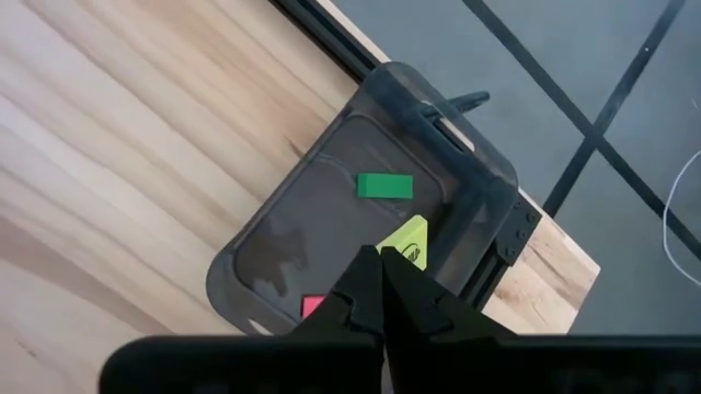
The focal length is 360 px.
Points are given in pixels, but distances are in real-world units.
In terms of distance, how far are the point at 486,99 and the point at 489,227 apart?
4.61 inches

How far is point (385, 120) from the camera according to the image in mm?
299

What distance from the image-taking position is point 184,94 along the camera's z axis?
27.6 cm

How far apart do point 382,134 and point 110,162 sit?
0.212 meters

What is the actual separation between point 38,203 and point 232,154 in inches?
5.26

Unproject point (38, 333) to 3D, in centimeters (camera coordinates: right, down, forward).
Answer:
(-20.8, 9.0, 23.8)

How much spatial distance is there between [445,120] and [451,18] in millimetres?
1273

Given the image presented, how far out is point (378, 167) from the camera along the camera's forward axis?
31.0 cm

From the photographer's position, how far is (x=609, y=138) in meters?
1.565

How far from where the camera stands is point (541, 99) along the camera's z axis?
4.780ft

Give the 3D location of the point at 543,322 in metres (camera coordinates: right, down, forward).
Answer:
(0.197, 0.123, 0.355)

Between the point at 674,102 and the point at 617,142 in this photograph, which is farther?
the point at 674,102

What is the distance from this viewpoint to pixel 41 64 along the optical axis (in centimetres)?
25.0

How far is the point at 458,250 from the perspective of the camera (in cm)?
28.9

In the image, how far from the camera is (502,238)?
307 millimetres

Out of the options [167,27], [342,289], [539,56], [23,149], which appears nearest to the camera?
[342,289]

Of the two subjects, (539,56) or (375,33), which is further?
(539,56)
